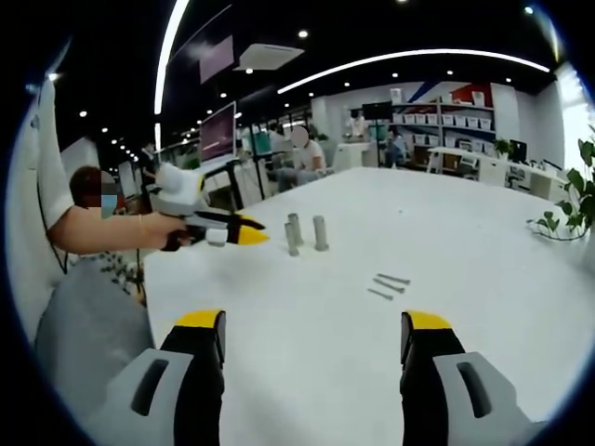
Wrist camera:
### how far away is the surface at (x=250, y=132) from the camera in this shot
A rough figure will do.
~179cm

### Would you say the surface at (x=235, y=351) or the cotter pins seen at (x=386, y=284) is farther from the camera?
the cotter pins seen at (x=386, y=284)

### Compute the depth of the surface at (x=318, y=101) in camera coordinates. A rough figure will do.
~515cm

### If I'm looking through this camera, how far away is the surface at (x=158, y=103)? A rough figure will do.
~277cm

